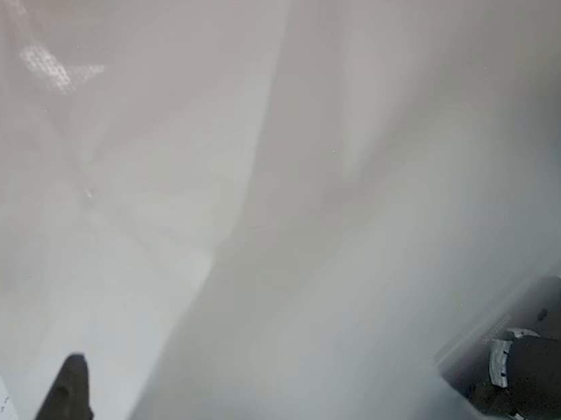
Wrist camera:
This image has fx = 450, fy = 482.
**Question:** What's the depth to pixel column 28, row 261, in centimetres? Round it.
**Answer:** 27 centimetres

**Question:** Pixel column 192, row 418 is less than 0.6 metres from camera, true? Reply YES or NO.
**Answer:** YES

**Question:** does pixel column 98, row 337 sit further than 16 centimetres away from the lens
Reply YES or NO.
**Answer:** YES

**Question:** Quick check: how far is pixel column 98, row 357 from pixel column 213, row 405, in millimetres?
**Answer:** 239 millimetres

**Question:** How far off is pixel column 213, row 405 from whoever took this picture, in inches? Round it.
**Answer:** 3 inches

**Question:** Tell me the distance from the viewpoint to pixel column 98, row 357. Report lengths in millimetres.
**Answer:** 291 millimetres

